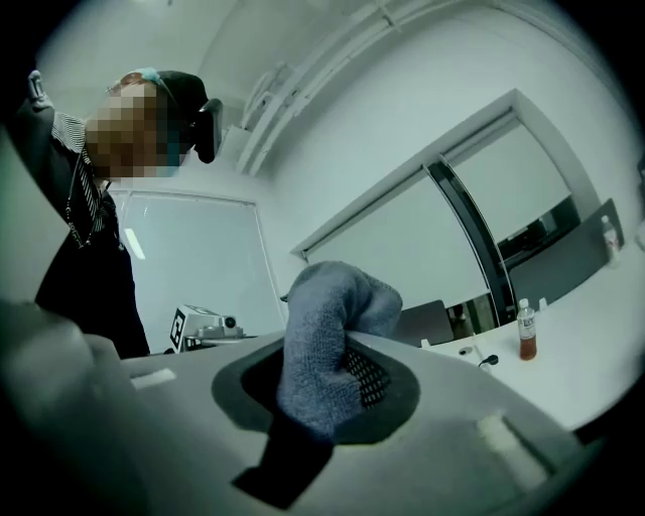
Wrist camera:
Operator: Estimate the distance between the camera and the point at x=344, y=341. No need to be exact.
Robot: About 9 centimetres.
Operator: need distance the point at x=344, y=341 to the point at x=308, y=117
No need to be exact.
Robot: roughly 196 centimetres
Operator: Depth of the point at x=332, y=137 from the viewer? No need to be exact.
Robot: Somewhere near 111 centimetres.
